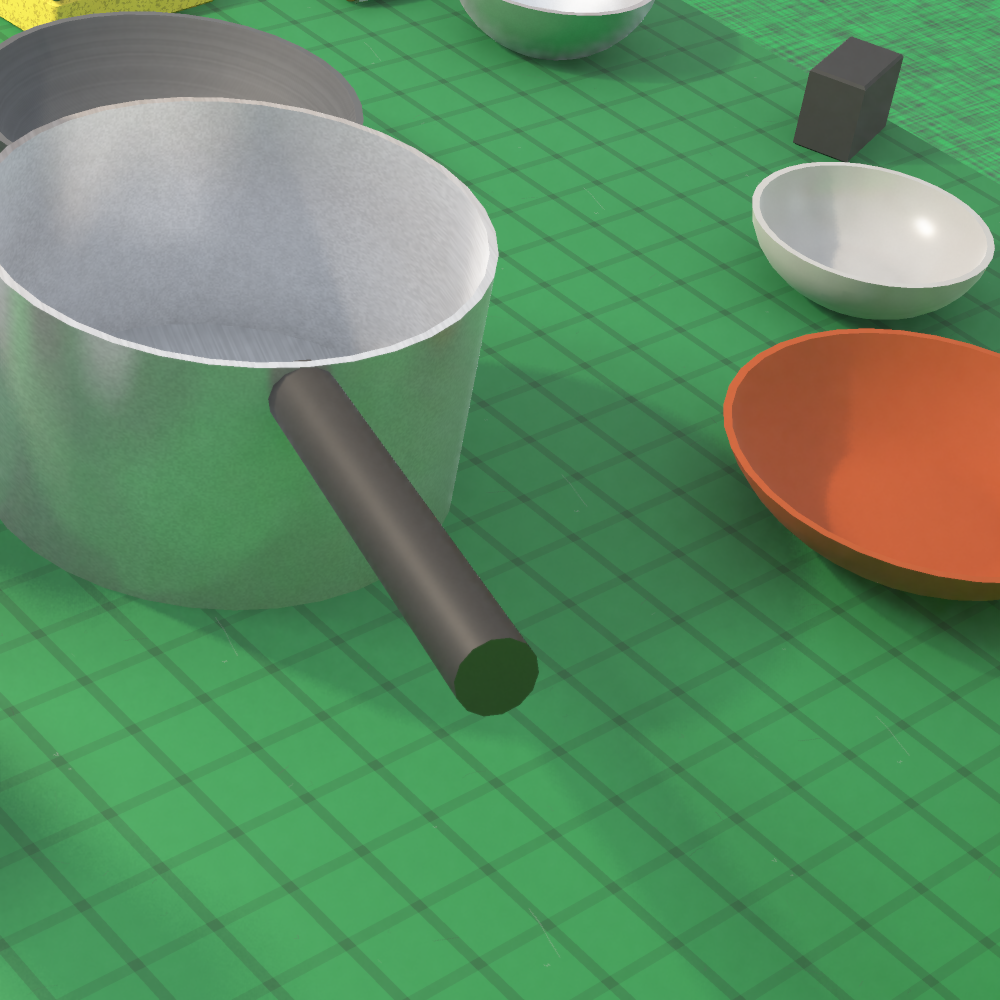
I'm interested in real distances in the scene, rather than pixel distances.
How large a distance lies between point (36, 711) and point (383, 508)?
147mm

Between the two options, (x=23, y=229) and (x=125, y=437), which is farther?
(x=23, y=229)

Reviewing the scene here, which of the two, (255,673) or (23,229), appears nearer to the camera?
(255,673)

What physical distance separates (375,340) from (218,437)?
0.162 metres

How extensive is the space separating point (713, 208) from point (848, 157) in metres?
0.086

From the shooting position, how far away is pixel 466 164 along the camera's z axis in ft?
3.361

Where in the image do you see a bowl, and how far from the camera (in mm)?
(869, 239), 1006 mm

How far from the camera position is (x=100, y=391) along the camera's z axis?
719mm

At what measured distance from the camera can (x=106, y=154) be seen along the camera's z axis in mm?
830

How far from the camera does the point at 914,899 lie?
70.1cm

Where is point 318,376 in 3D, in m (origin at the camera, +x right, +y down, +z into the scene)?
(-0.054, -0.036, 0.706)

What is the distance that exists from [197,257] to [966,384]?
0.947ft

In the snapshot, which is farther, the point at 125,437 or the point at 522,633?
the point at 522,633

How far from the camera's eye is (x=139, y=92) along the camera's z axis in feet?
3.273

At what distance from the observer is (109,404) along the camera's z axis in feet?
2.363

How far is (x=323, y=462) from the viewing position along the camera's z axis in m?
0.668

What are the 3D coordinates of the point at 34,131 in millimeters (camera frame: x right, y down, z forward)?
(-156, -124, 802)

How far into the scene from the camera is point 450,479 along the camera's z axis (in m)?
0.804
